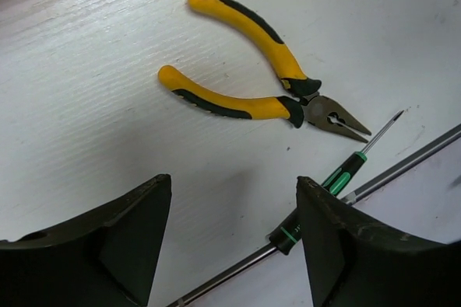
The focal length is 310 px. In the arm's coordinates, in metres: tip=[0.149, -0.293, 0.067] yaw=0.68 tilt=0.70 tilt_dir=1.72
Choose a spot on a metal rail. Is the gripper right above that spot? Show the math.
Metal rail: at (436, 149)
Where the gripper would land: (202, 151)
Offset right in the image ≈ 0.212 m
Offset up in the image ≈ -0.021 m
Image right, in the arm's axes = (cos(yaw), sin(yaw)) = (cos(0.68), sin(0.68)) = (0.778, 0.629)
Image up, in the arm's axes = (-sin(yaw), cos(yaw)) = (-0.629, 0.778)
Move = offset right · image right + offset up · image up = 0.212 · (0.778, 0.629) + (-0.021) · (-0.629, 0.778) = (0.178, 0.117) m
Goal = tip + move = (0.149, -0.293) + (0.178, 0.117) = (0.327, -0.176) m
Length of the move = √(0.178² + 0.117²) = 0.213 m
Lined up (within 0.02 m)? 0.213 ≥ 0.02, so no
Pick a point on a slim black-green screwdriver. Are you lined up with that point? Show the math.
Slim black-green screwdriver: at (335, 184)
Where the gripper would land: (202, 151)
Offset right in the image ≈ 0.099 m
Offset up in the image ≈ -0.035 m
Image right, in the arm's axes = (cos(yaw), sin(yaw)) = (cos(0.68), sin(0.68)) = (0.778, 0.629)
Image up, in the arm's axes = (-sin(yaw), cos(yaw)) = (-0.629, 0.778)
Move = offset right · image right + offset up · image up = 0.099 · (0.778, 0.629) + (-0.035) · (-0.629, 0.778) = (0.099, 0.035) m
Goal = tip + move = (0.149, -0.293) + (0.099, 0.035) = (0.248, -0.258) m
Length of the move = √(0.099² + 0.035²) = 0.105 m
Lined up (within 0.02 m)? 0.105 ≥ 0.02, so no
